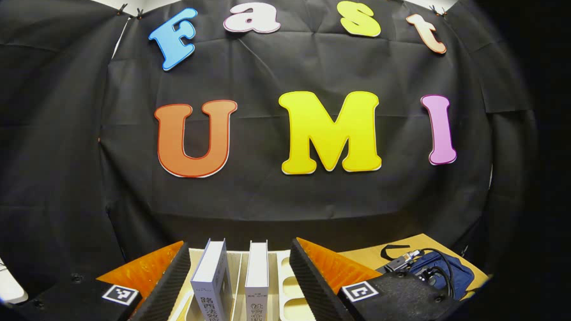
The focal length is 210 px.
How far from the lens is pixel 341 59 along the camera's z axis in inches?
27.34

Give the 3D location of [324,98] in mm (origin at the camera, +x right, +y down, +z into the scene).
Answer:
(149, -247, 687)

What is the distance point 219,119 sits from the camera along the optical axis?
2.183 feet

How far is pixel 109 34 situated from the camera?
49.0 centimetres

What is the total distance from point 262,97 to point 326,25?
0.500 m

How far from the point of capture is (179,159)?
65.6 cm

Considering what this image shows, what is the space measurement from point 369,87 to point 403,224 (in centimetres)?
62.3

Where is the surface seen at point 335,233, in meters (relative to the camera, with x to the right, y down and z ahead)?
(0.194, 0.298, 0.685)

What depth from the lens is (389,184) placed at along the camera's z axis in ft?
2.206

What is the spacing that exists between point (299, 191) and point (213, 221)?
334mm

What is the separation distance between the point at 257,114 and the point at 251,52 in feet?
0.986

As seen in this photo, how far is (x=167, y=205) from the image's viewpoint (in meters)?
0.657

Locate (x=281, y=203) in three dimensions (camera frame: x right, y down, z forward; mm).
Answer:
(-8, 171, 690)

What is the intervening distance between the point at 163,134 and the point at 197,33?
0.541 m

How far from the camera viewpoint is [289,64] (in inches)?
27.00

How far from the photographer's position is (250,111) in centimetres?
67.6

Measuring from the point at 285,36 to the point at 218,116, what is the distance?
18.70 inches

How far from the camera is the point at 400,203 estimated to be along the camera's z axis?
0.678m
